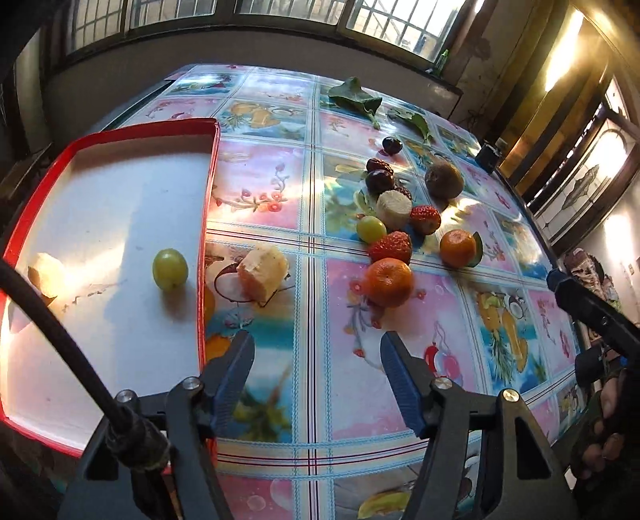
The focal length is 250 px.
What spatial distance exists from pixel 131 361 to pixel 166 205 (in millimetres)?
120

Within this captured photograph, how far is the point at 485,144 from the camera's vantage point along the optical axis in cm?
41.2

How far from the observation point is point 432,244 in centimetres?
22.3

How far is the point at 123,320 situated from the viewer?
112 mm

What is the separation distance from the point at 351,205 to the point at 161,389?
20.5 centimetres

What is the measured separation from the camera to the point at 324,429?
0.115m

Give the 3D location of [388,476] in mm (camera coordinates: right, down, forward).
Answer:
(41, 119, 101)

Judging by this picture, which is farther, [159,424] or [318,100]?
[318,100]

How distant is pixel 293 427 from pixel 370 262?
0.425 ft

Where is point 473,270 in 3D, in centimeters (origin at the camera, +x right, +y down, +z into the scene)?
(16.3, 0.0, 22.0)

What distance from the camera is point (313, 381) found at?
129mm

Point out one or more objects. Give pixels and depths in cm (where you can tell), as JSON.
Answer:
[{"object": "green grape", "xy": [170, 269], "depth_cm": 12.3}, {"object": "pale fruit chunk", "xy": [46, 272]}, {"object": "banana slice", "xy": [394, 204], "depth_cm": 20.5}, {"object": "red-rimmed tray", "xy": [205, 191]}]

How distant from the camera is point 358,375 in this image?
137 mm

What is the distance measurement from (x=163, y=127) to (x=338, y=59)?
44.49 inches

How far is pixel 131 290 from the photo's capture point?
0.123 meters

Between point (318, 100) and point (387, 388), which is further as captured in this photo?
point (318, 100)

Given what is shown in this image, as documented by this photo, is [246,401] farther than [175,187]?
No

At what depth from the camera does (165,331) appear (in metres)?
0.118
